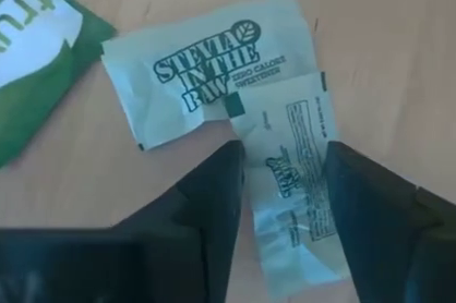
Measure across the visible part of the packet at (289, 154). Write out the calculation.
Actual span ≈ 6.4 cm
Edge pixels: (275, 83), (317, 284)
Span in the image = √((317 − 275)² + (284 − 83)²) = 205 px
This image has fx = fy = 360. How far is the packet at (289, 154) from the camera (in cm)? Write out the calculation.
Depth = focal length × actual span / span in the image = 360 × 6.4 / 205 = 11.2 cm
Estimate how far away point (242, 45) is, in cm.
10.8
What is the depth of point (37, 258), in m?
0.04
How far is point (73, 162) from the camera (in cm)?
10.5
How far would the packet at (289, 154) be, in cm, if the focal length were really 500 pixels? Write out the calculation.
Depth = focal length × actual span / span in the image = 500 × 6.4 / 205 = 15.6 cm
